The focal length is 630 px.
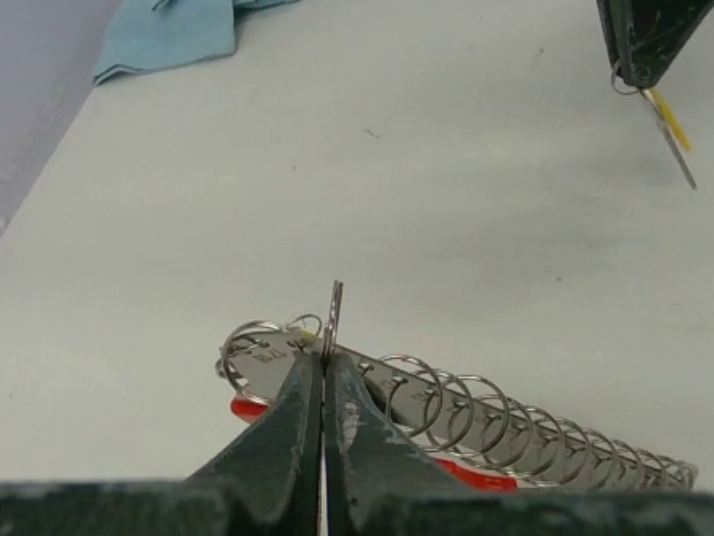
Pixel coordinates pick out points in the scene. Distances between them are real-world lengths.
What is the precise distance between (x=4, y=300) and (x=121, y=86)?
0.250 meters

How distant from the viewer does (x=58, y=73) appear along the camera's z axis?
2.177 ft

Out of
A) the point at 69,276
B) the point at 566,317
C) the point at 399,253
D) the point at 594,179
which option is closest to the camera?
the point at 566,317

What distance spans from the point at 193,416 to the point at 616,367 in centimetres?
22.1

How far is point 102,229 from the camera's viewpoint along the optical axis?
50.2cm

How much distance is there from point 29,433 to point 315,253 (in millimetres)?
231

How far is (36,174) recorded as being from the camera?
61.8 centimetres

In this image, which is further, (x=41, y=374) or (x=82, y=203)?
(x=82, y=203)

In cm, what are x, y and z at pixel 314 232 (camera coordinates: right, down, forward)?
(-2.6, -2.1, 38.2)

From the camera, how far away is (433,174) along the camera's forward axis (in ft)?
1.187

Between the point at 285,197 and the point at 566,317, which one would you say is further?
the point at 285,197

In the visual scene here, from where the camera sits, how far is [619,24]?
205mm

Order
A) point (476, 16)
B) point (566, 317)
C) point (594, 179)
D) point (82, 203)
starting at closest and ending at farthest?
point (566, 317) < point (594, 179) < point (476, 16) < point (82, 203)

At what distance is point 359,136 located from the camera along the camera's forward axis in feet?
1.350

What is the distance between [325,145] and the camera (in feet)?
1.388

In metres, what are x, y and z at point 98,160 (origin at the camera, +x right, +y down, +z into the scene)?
(-0.237, -0.099, 0.570)

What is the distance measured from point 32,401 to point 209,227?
6.79 inches

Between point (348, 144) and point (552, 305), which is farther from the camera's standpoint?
point (348, 144)

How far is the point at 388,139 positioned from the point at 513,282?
14.2 cm

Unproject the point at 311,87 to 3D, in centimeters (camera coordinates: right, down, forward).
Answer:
(-3.4, -13.4, 47.0)

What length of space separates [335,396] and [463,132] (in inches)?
11.18

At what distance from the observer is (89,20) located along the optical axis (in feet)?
2.275

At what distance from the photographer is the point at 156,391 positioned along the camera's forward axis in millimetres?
371
